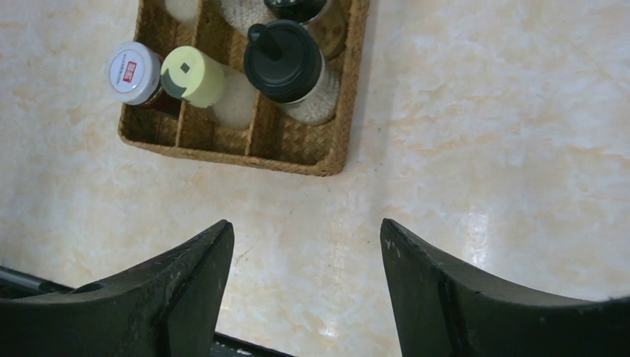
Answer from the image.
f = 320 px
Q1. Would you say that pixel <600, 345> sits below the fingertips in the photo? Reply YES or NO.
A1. YES.

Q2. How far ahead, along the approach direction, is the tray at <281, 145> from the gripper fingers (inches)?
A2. 7.5

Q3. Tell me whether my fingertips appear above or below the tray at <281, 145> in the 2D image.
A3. Below.

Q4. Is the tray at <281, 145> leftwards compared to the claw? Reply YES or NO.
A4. YES.

